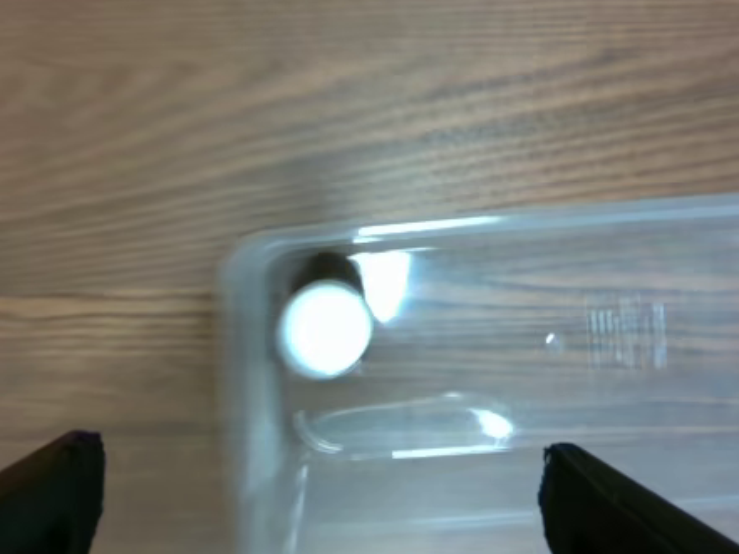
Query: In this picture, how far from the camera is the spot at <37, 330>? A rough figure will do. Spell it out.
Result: twenty-eight centimetres
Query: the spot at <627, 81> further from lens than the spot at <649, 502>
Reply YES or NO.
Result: YES
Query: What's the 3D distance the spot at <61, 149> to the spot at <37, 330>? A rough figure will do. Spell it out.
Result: ten centimetres
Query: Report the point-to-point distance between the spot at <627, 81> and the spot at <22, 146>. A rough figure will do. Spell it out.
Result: thirty-three centimetres
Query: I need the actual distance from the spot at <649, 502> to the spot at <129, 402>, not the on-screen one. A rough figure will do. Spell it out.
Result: twenty-seven centimetres
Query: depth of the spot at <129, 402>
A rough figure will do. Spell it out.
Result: twenty-nine centimetres
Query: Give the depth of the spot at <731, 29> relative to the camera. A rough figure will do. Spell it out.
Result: thirty-one centimetres
